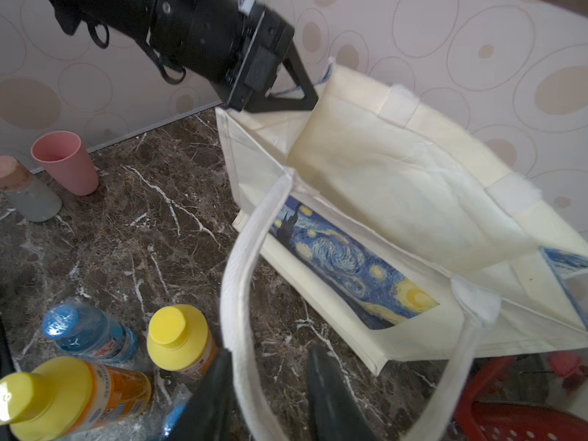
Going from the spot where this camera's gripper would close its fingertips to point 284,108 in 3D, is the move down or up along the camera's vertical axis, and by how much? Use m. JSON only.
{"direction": "up", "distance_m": 0.153}

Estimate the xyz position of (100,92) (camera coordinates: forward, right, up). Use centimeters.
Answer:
(53.2, -45.5, 28.1)

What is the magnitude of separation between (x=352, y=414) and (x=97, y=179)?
62.4 cm

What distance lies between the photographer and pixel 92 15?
0.142 metres

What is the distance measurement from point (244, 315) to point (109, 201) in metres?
0.550

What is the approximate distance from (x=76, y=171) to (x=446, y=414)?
1.949 ft

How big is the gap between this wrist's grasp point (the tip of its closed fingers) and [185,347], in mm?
149

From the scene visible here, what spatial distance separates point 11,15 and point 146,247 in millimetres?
429

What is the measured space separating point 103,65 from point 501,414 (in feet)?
2.984

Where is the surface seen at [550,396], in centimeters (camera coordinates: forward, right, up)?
(33.4, 30.8, -19.9)

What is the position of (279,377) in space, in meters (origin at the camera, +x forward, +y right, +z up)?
(0.395, -0.025, -0.234)

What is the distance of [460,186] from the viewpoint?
0.885 ft

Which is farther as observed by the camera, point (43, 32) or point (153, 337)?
point (43, 32)

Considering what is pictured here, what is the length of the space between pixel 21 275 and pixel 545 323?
664 mm

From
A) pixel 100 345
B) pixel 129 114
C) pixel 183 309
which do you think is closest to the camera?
pixel 183 309

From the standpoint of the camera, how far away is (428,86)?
18.86 inches

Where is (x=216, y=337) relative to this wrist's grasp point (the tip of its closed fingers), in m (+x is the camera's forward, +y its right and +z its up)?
(0.306, -0.122, -0.132)

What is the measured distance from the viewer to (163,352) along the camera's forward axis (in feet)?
0.662

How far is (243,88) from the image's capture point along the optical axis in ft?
0.603

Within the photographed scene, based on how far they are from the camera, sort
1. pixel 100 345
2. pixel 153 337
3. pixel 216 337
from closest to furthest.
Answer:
pixel 153 337, pixel 100 345, pixel 216 337

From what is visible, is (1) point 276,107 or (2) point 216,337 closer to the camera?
(1) point 276,107

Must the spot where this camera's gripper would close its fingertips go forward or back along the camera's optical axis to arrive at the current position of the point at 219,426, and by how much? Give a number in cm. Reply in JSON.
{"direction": "back", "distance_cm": 3.2}

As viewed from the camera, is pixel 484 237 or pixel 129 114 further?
pixel 129 114

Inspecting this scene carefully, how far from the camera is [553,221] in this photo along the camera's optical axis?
23.7 cm

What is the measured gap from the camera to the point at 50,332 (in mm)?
221

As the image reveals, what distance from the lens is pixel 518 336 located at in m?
0.199

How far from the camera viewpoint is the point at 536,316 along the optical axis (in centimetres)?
17.8
